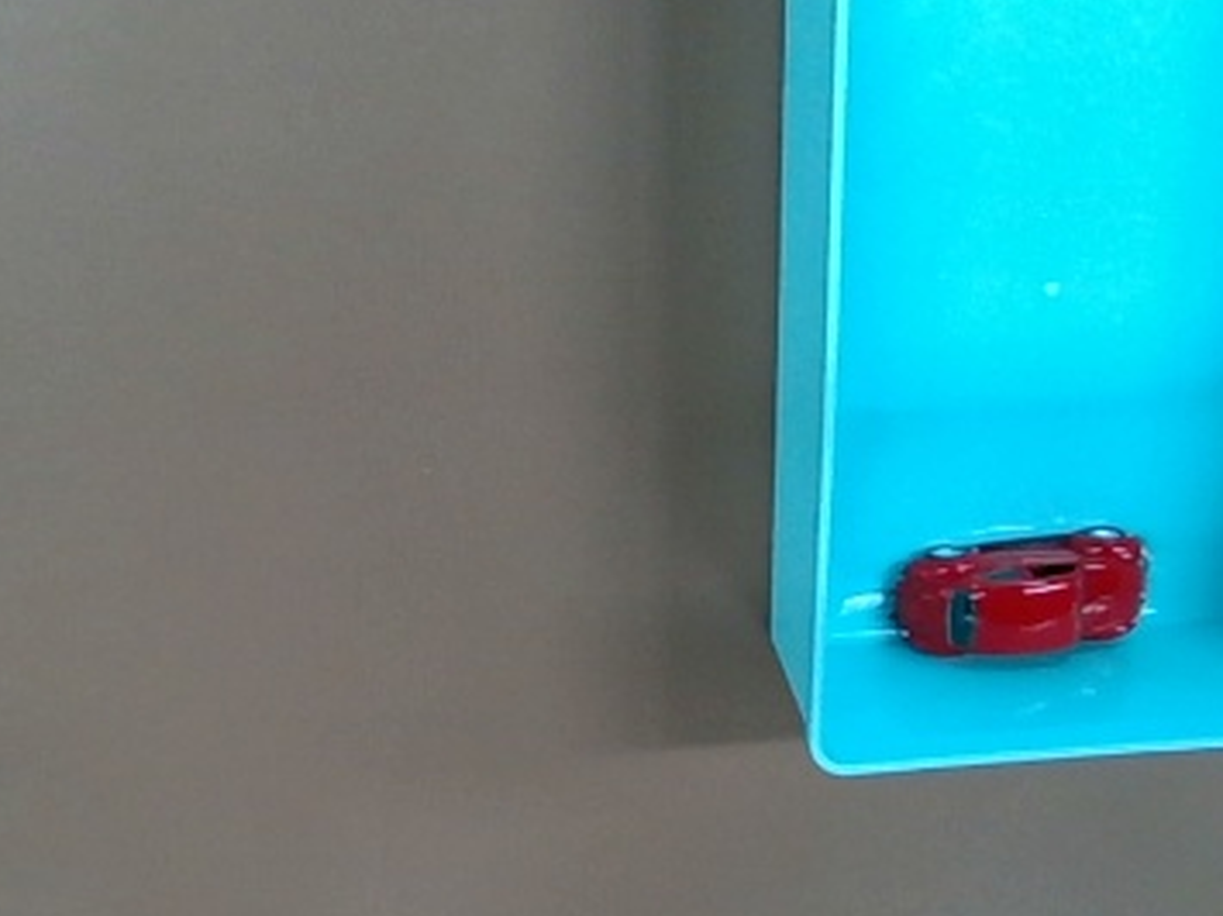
Measured in 3D, the distance from the blue box located at (1166, 232) to the car located at (1011, 597) is 16.1 cm.
To fit around the car located at (1011, 597), the fingers should spread 4.9 cm.
In the real world, the longest dimension of the car located at (1011, 597) is about 10.2 cm.
